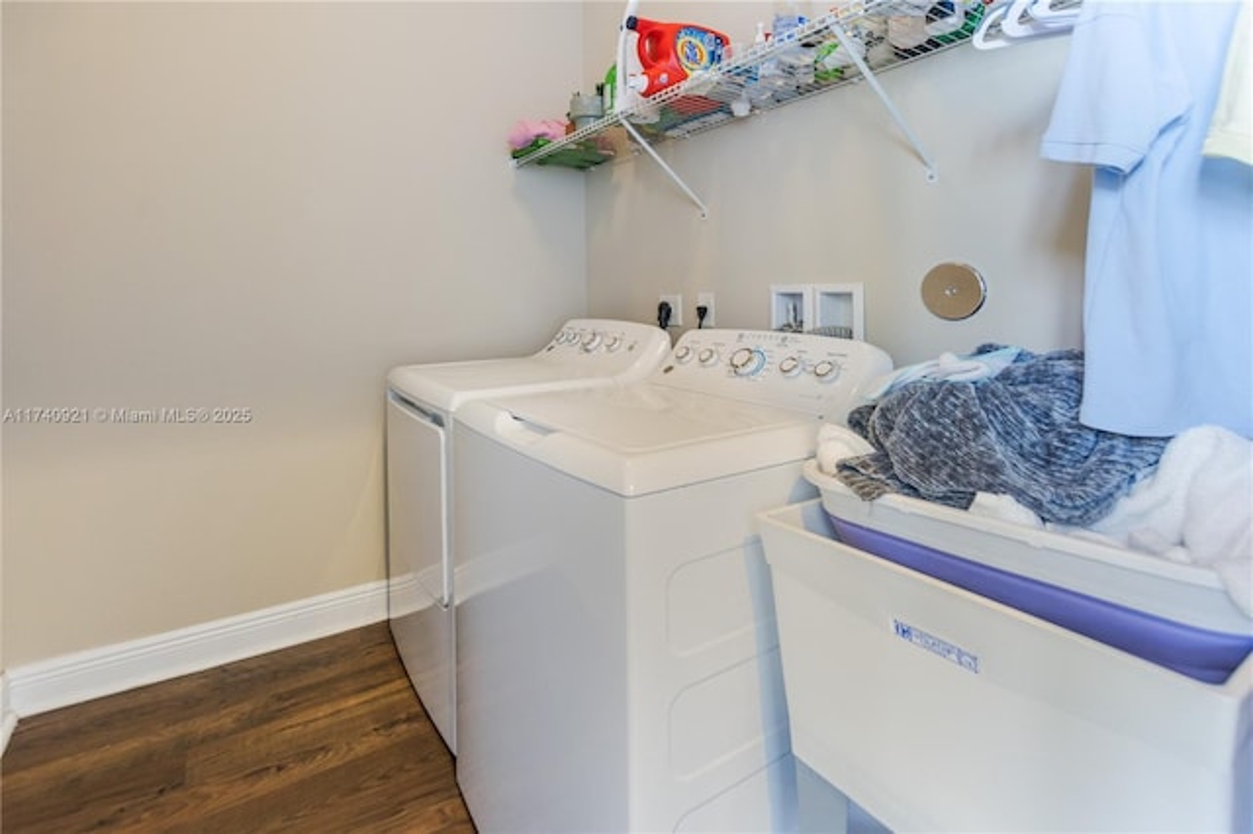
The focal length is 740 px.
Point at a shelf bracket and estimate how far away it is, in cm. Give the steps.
Position in the image: (885, 100)
Opposite edges: (833, 24), (936, 179)
Size in pixels = √((936 − 833)² + (179 − 24)²) = 186 px
Actual size ≈ 38.3 cm
Distance from the camera = focal length × actual size / size in pixels = 740 × 38.3 / 186 = 152.4 cm
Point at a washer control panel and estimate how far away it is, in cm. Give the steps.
Position in the image: (776, 369)
Opposite edges: (664, 363), (889, 370)
Size in pixels = √((889 − 664)² + (370 − 363)²) = 225 px
Actual size ≈ 52.2 cm
Distance from the camera = focal length × actual size / size in pixels = 740 × 52.2 / 225 = 171.7 cm
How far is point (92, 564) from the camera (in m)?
2.22
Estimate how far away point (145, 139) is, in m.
2.16
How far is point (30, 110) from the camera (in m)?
2.02
